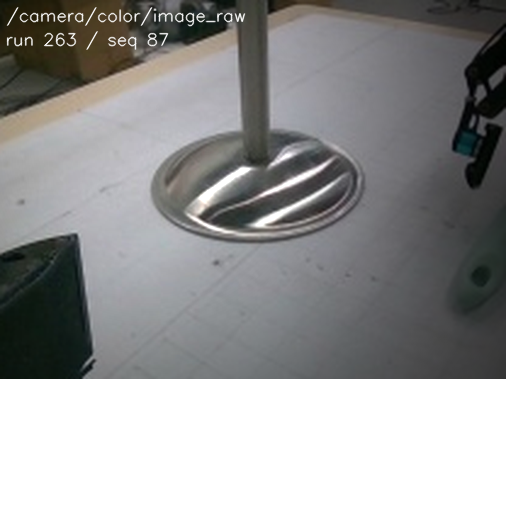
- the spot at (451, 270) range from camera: 29 centimeters
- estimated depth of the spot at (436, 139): 42 centimeters
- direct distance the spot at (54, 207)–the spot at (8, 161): 9 centimeters
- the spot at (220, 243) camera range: 31 centimeters
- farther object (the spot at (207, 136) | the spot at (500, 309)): the spot at (207, 136)
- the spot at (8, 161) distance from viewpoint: 41 centimeters
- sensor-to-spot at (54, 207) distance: 36 centimeters
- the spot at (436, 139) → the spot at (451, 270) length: 16 centimeters
